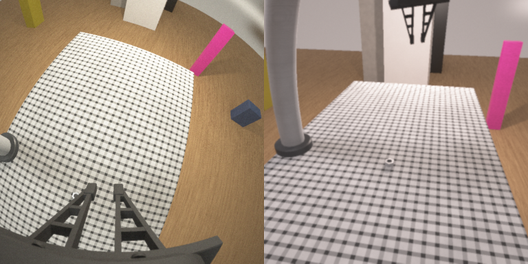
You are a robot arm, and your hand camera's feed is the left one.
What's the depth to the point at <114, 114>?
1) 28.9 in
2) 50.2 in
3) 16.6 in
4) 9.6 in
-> 3)
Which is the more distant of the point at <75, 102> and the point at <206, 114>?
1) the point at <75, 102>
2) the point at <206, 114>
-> 2)
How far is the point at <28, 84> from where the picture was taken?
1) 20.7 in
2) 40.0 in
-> 2)
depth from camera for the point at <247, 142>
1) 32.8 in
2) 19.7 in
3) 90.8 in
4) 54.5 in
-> 4)
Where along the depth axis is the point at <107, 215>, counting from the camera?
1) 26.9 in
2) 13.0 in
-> 2)
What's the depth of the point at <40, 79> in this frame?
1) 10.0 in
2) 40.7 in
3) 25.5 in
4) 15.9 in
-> 4)
